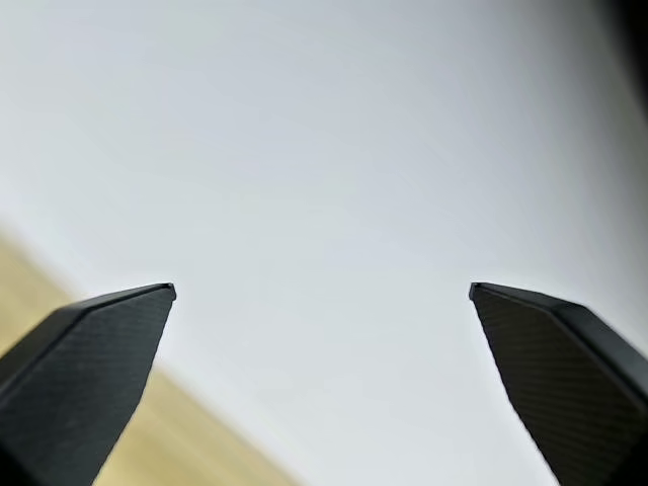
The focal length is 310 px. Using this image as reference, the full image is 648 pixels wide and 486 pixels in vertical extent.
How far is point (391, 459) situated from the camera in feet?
2.088

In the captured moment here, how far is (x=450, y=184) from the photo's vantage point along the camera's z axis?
558 millimetres

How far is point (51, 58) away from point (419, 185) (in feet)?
2.055

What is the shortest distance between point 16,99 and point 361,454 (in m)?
0.869

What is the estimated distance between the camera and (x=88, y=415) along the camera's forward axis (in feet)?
0.200

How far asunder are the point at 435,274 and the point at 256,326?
0.348 m

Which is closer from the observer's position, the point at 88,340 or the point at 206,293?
the point at 88,340

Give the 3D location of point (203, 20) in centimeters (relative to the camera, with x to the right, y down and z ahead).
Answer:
(-19.0, -37.4, 47.7)

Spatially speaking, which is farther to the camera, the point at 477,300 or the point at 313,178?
the point at 313,178

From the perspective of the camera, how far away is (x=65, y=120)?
1.578 feet

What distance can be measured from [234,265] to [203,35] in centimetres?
36.7

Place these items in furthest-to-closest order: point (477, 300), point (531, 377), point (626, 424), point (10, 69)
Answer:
1. point (10, 69)
2. point (477, 300)
3. point (531, 377)
4. point (626, 424)

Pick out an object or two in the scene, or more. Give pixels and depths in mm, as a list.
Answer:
- wall (324,122): 519 mm

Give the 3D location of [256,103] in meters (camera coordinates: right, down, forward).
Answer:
(-0.112, -0.258, 0.503)

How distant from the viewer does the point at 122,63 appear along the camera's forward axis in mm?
475

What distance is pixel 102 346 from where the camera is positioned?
0.216 ft

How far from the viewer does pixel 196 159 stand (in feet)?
1.664

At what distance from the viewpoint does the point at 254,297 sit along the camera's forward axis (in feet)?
1.823
